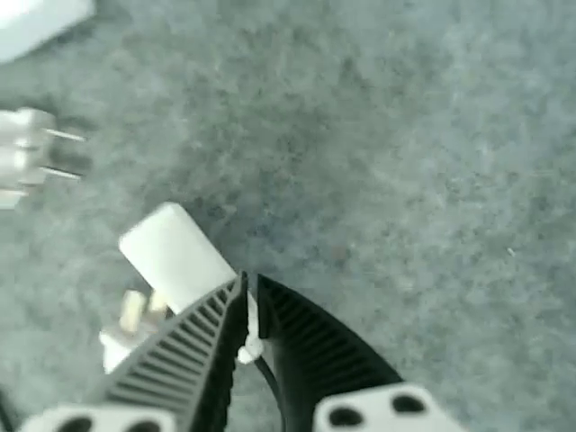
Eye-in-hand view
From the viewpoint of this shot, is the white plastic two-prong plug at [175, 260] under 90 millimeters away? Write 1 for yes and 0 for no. 0
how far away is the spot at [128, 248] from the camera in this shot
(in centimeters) 13.0
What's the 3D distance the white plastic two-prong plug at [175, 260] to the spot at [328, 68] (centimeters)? 8.2
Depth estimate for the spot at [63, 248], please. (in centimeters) 14.4
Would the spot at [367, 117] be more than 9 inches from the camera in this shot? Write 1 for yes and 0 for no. 0
